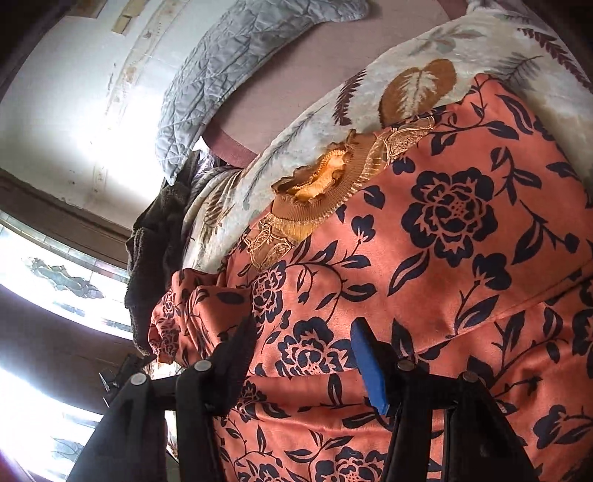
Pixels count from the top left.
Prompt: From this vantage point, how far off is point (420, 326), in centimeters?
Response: Roughly 12.4 centimeters

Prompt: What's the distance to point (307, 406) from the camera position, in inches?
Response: Roughly 6.2 inches

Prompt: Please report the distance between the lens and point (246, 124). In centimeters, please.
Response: Roughly 46.5 centimeters

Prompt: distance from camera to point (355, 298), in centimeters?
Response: Roughly 16.2 centimeters

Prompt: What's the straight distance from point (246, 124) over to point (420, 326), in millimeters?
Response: Roughly 543 millimeters

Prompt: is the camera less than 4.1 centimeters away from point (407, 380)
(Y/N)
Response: N

